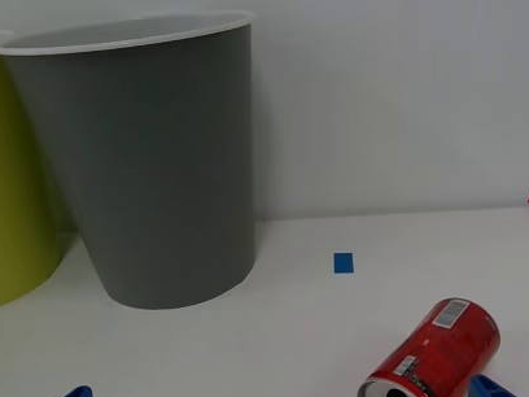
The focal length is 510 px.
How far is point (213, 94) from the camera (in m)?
0.382
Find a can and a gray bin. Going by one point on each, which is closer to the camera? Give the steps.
Can: pixel (412, 396), depth ≈ 28.9 cm
Gray bin: pixel (153, 148), depth ≈ 38.0 cm
Compare the depths: 28.9 < 38.0
Closer to the camera: can
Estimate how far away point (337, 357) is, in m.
0.393
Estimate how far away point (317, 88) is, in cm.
53.1
